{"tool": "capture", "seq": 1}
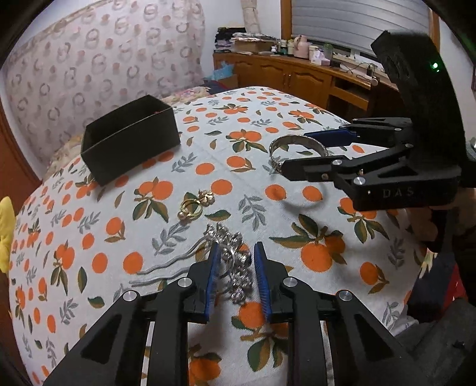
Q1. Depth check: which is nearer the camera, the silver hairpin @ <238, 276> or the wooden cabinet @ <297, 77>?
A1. The silver hairpin.

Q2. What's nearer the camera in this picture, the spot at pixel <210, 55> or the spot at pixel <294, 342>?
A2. The spot at pixel <294, 342>.

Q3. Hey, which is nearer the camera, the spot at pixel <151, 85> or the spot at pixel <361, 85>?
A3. The spot at pixel <361, 85>.

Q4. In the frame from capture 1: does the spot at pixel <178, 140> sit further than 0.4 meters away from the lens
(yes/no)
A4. No.

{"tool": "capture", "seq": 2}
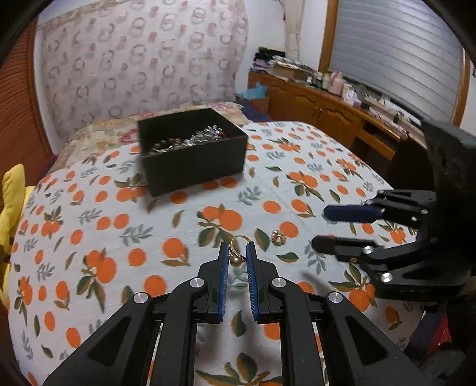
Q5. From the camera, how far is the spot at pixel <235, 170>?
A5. 0.245 meters.

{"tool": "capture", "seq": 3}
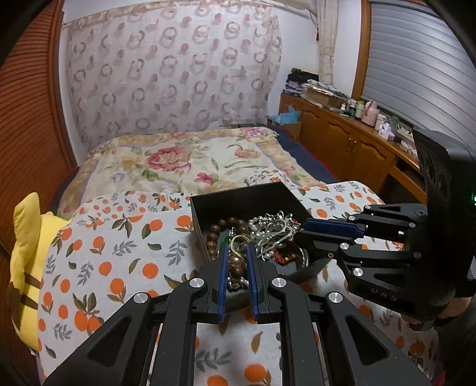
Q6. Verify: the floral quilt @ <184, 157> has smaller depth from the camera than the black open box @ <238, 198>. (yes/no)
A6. No.

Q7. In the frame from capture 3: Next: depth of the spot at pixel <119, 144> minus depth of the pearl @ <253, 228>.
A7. 0.720 meters.

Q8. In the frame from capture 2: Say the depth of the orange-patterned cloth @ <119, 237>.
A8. 0.160 meters.

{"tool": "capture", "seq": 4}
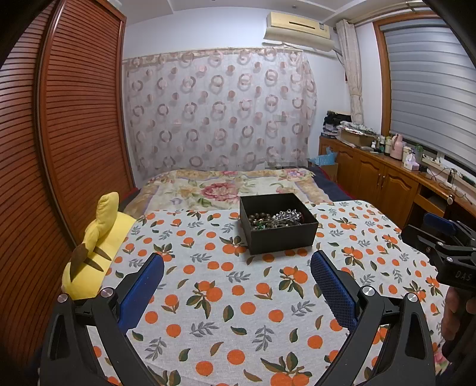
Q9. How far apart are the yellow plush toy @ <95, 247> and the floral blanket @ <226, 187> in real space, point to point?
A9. 0.962 meters.

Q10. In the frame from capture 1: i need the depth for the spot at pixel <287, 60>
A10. 1.112 meters.

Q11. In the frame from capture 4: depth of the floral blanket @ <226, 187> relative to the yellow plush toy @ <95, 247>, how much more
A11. 0.859 meters.

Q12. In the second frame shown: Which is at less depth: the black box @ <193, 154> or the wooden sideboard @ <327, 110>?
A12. The black box.

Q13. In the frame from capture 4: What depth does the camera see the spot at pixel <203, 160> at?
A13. 2.137 meters.

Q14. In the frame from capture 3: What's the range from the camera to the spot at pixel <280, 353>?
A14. 0.134 meters.

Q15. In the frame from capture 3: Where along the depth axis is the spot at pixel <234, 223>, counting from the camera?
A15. 0.248 meters.

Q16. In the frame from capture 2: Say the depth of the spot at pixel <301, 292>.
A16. 0.071 meters.

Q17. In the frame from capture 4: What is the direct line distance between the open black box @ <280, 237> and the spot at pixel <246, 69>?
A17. 2.109 meters.

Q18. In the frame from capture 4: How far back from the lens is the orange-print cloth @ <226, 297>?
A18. 0.244 meters.

